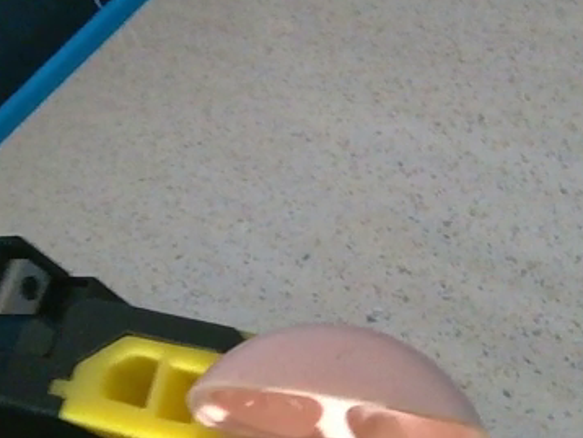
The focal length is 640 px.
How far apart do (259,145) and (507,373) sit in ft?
0.82

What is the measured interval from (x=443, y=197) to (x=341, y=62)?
6.75 inches

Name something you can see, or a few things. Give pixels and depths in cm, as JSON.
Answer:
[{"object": "open pink charging case", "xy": [329, 420], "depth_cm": 10.0}]

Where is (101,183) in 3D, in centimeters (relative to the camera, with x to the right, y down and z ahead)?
(-15.8, -3.0, 52.5)

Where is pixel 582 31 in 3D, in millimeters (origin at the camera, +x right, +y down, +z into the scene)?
(187, -120, 438)

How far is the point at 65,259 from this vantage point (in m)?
0.48

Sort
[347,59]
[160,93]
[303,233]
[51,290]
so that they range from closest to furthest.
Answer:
[51,290] < [303,233] < [347,59] < [160,93]

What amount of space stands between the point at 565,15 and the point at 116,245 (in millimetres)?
350

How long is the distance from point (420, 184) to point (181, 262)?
0.540 ft

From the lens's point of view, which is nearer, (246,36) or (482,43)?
(482,43)

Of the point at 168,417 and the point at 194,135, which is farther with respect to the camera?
the point at 194,135

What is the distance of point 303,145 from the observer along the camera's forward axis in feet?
1.52

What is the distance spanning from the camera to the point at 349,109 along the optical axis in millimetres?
471

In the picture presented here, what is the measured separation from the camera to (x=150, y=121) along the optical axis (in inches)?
21.92

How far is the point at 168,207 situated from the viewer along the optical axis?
0.47 meters

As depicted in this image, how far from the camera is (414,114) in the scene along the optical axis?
0.44 m

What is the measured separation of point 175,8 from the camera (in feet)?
2.21

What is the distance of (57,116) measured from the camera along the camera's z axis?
2.044ft
